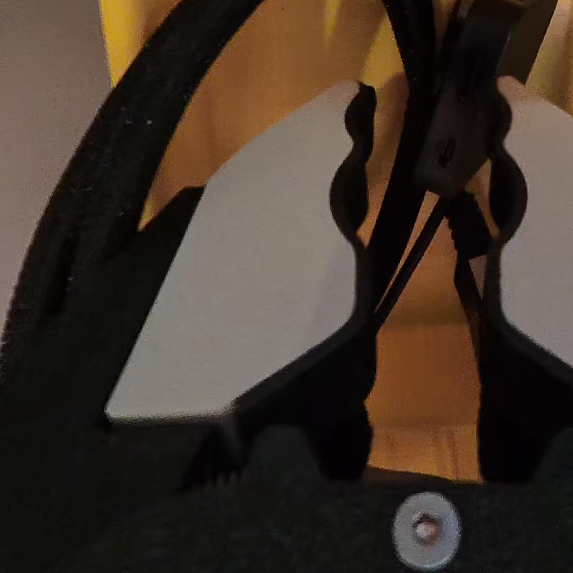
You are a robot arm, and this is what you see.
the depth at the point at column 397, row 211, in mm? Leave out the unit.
186
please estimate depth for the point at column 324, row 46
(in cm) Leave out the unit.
19.0
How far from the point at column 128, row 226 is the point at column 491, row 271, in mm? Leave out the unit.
54
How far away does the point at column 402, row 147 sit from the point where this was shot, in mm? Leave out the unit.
176
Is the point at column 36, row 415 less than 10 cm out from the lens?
Yes
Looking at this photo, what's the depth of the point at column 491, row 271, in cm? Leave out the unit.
7.6
